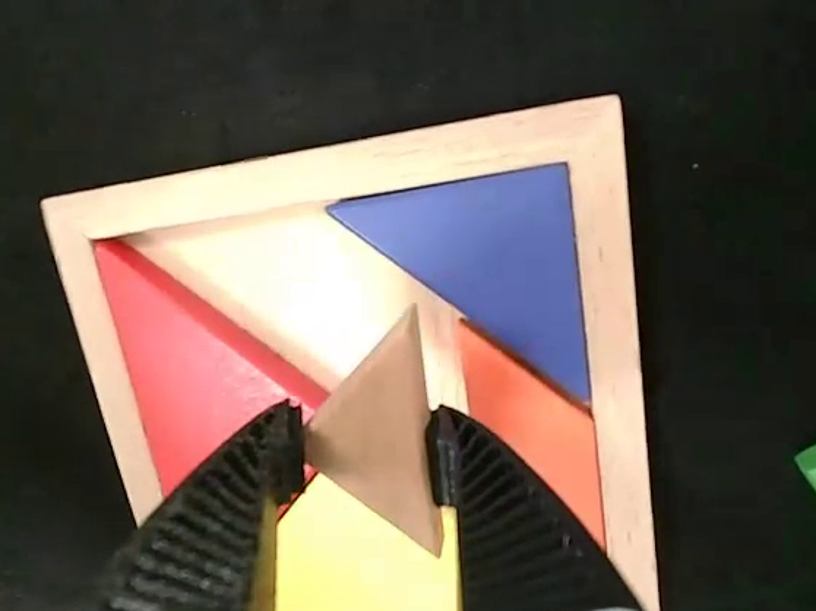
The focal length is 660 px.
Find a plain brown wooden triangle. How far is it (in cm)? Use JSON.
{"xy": [379, 429], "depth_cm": 12.1}
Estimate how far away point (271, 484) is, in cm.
10.7
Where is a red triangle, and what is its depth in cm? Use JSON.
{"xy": [189, 350], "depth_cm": 15.5}
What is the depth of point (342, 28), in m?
0.133
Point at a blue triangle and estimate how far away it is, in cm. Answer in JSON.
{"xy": [497, 240], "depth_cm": 13.6}
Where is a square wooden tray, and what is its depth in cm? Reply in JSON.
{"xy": [606, 290], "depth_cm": 13.6}
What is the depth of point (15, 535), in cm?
18.0
